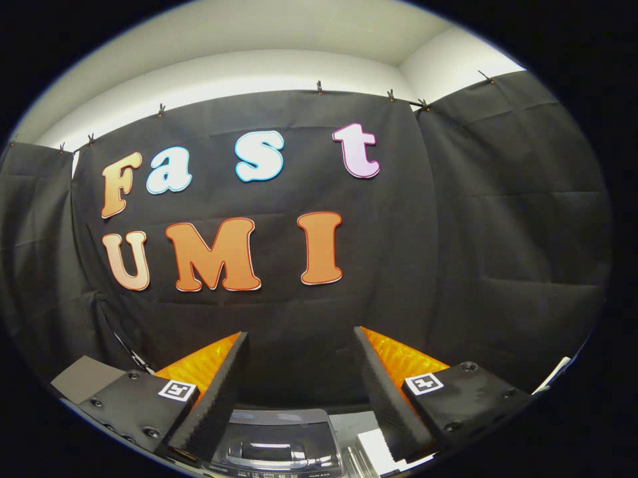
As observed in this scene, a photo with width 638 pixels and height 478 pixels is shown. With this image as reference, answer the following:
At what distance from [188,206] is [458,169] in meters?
1.16

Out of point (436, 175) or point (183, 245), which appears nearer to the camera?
point (183, 245)

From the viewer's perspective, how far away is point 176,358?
31.49 inches

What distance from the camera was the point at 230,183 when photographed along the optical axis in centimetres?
77.5

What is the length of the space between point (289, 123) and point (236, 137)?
23.0 centimetres

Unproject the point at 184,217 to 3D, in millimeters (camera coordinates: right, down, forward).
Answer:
(-538, -107, 755)

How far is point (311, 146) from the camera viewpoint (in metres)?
0.80

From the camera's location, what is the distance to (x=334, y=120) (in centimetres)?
81.1

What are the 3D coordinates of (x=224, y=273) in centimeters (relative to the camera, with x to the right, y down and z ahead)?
(-37.1, 15.7, 79.1)

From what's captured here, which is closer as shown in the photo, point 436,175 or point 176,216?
point 176,216

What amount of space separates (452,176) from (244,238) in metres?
0.93

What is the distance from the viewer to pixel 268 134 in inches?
30.77

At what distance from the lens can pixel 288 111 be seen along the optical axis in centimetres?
78.6

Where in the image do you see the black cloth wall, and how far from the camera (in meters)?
(293, 318), 0.820 meters

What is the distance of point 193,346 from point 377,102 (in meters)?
1.62

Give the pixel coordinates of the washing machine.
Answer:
(274, 446)

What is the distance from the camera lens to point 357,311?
2.790ft

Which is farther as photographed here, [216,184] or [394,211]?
[394,211]

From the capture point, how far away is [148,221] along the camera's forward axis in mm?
730
